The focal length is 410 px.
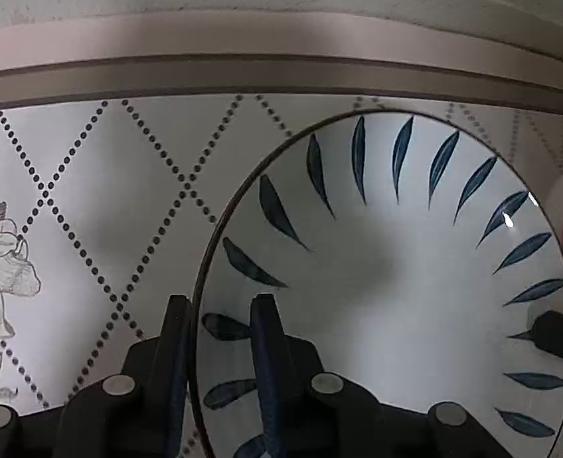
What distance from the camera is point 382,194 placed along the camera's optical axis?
0.546ft

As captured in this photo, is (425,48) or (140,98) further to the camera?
(425,48)

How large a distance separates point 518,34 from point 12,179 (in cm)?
38.0

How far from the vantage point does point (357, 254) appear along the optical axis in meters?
0.162

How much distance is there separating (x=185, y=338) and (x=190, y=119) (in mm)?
134

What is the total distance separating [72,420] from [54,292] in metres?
0.123

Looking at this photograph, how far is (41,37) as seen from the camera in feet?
0.590

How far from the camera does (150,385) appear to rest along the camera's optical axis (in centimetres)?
7.5

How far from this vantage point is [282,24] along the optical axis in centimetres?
21.7

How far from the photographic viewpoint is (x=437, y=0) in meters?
0.234

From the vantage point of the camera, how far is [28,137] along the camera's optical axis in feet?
0.566

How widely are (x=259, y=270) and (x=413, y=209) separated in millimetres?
76

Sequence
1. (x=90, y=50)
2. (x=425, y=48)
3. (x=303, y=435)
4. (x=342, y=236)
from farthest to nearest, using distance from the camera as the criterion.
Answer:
(x=425, y=48), (x=90, y=50), (x=342, y=236), (x=303, y=435)

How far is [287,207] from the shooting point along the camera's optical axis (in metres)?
0.147

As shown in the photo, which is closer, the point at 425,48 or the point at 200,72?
the point at 200,72

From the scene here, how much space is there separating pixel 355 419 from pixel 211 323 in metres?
0.063

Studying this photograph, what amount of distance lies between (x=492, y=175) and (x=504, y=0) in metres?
0.168

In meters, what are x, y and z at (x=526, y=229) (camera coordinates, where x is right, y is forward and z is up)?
(0.121, 0.174, -0.002)

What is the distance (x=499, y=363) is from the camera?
6.64 inches

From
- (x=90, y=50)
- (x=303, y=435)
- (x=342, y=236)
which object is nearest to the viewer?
(x=303, y=435)

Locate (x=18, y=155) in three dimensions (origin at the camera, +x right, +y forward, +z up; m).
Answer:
(-0.130, 0.170, 0.035)

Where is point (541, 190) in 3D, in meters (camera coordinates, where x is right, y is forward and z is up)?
(0.192, 0.253, 0.024)
